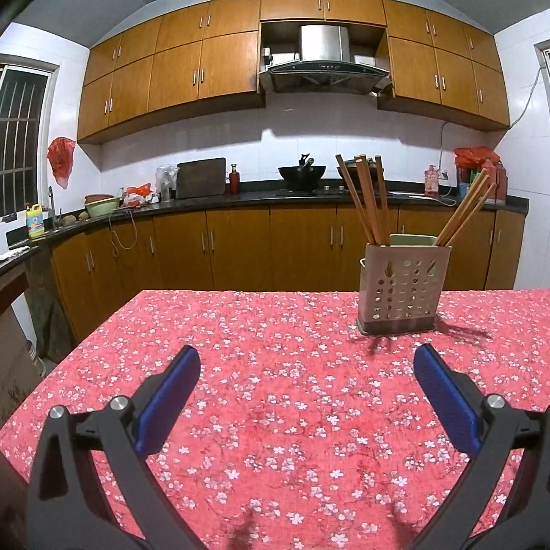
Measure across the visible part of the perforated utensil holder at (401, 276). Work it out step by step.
Actual size ≈ 15.8 cm
Edges: (400, 333), (407, 234)
Size in pixels = √((407 − 400)² + (333 − 234)²) = 99 px
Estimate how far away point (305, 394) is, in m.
0.277
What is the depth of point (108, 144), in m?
1.682
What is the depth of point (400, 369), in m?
0.308
